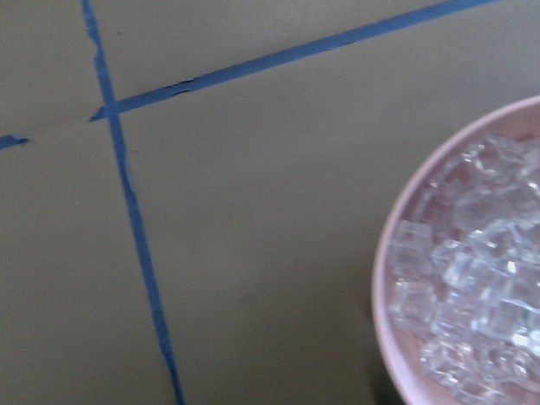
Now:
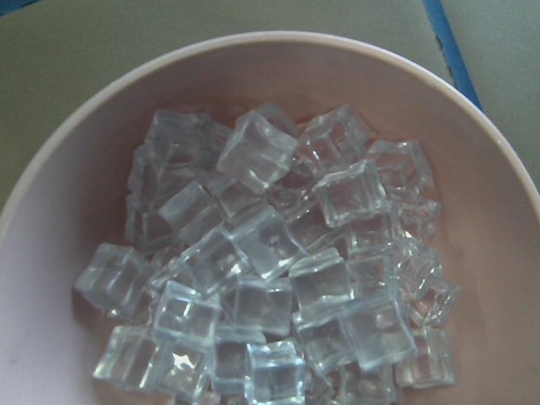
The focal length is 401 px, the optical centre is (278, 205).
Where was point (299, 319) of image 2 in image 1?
out of view
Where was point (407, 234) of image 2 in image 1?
out of view
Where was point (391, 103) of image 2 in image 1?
out of view
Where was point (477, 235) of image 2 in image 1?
out of view
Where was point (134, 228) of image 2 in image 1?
[427, 212]
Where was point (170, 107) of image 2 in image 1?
[495, 131]
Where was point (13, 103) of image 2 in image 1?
[324, 113]
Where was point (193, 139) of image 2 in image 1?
[502, 154]
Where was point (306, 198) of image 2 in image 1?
out of view
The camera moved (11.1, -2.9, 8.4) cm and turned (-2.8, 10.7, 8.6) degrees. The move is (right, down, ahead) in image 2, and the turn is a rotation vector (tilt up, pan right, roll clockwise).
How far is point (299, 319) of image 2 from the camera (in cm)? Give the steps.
Match in image 1: out of view, so can't triangulate
Estimated depth: about 16.8 cm
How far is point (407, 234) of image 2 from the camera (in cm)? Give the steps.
Match in image 1: out of view, so can't triangulate
Estimated depth: about 18.5 cm
